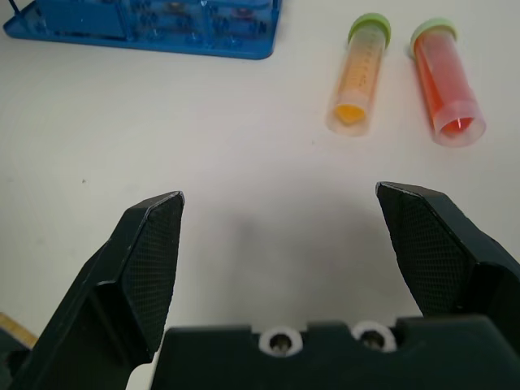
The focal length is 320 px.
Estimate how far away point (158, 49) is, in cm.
27.6
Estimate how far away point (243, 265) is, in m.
0.157
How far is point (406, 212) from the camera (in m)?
0.084
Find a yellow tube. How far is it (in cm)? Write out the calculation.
Location: (357, 76)
Edge pixels: (343, 70), (377, 78)
Span in pixels = sqrt((377 - 343)^2 + (78 - 70)^2) = 35 px
Actual span ≈ 2.5 cm
Depth = focal length * actual span / span in pixels = 320 * 2.5 / 35 = 22.9 cm
